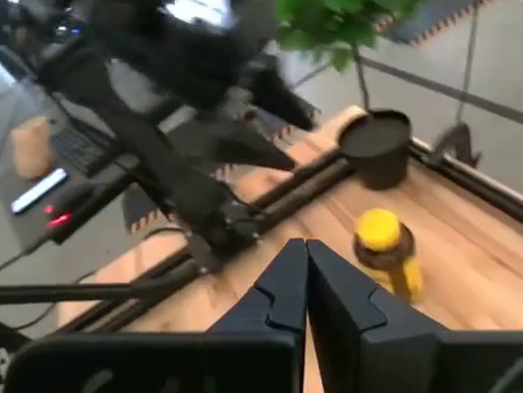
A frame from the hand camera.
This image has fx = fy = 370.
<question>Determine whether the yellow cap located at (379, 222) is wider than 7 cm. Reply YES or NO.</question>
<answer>NO.</answer>
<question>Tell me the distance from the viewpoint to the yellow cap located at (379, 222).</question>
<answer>421 mm.</answer>
